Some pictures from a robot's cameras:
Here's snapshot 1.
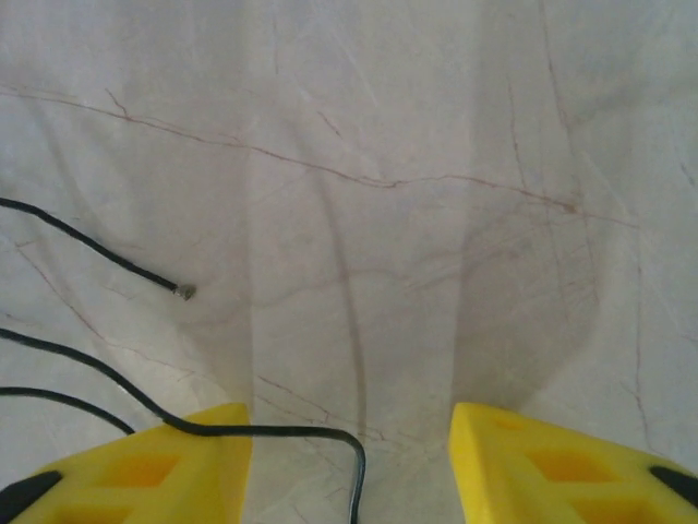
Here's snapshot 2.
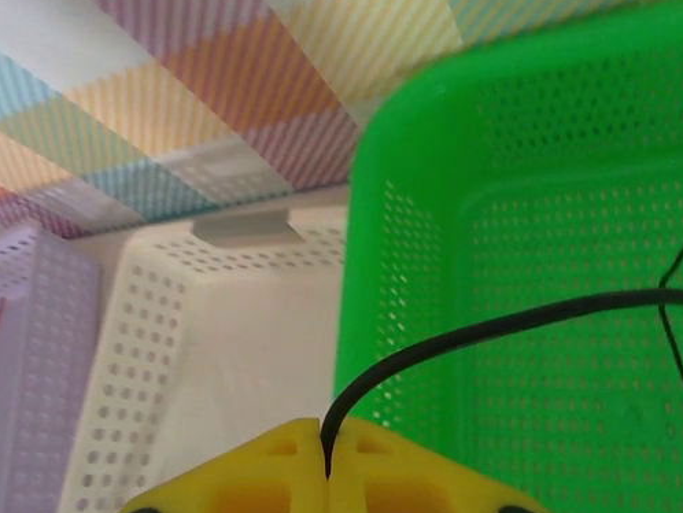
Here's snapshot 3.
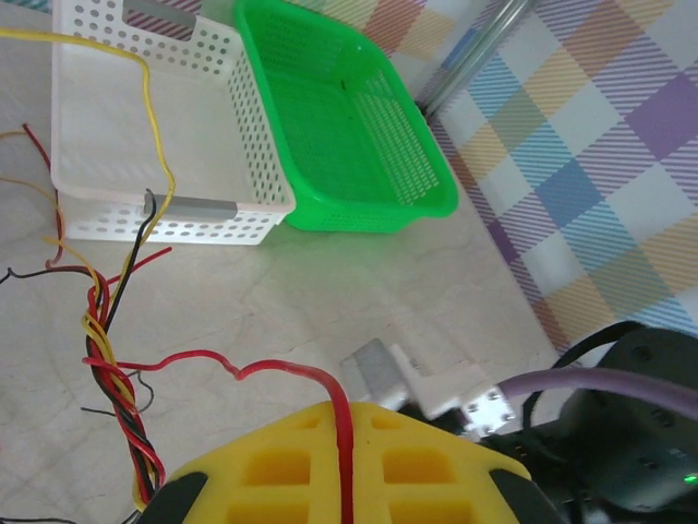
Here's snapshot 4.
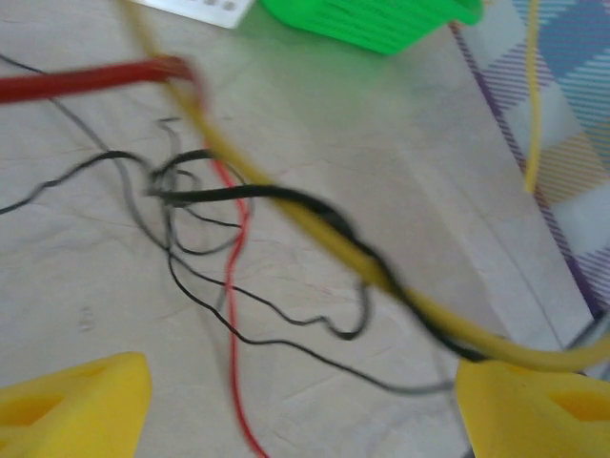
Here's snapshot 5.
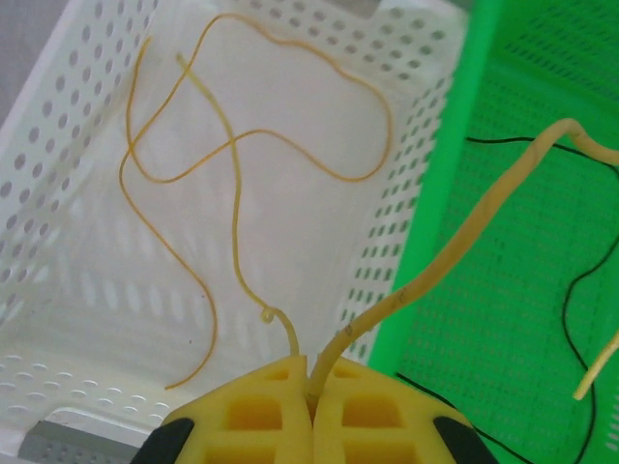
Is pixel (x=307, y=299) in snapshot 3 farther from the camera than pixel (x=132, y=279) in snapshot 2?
Yes
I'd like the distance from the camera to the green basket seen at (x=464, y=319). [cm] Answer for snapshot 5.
29.1
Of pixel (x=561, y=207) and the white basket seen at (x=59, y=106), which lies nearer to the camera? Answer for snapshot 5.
white basket seen at (x=59, y=106)
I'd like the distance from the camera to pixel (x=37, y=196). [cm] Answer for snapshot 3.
39.1
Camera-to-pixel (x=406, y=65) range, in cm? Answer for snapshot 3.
82.5
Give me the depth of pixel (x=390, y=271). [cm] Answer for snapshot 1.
9.1
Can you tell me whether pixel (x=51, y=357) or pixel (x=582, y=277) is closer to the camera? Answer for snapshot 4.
pixel (x=51, y=357)
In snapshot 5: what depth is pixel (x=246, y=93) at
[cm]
27.6
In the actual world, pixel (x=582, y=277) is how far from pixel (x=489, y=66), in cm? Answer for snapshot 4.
38.3
